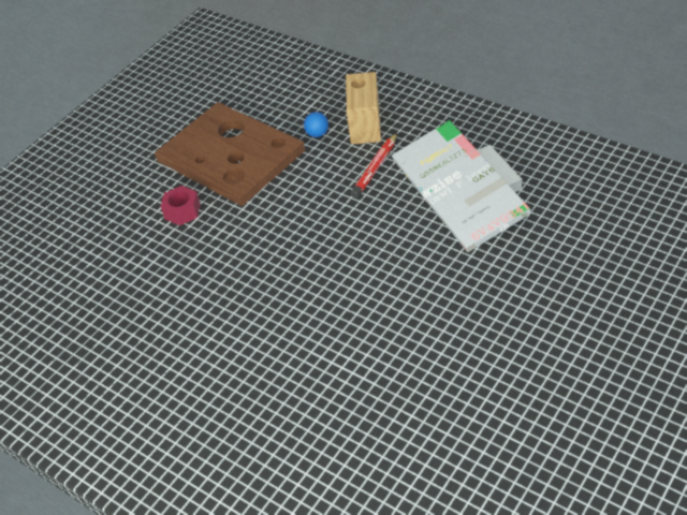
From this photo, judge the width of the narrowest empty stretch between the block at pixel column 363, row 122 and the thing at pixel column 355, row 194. 0.010 m
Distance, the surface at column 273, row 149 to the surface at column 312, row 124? 0.056 m
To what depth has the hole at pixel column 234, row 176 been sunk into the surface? 0.006 m
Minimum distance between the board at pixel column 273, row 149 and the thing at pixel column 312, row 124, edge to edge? 0.017 m
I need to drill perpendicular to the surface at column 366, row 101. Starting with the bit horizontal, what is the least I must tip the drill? 90 deg
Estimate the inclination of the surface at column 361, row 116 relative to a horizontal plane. 90 deg
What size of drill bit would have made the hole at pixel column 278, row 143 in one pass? 0.018 m
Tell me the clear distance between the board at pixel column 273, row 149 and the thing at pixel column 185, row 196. 0.024 m
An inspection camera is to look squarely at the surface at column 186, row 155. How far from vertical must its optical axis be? 0 deg
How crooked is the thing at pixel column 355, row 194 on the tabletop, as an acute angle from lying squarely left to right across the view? 63 deg
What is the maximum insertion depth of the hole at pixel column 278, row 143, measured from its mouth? 0.007 m
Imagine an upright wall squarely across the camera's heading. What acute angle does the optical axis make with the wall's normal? 48 deg
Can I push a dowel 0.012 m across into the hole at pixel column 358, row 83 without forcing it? yes
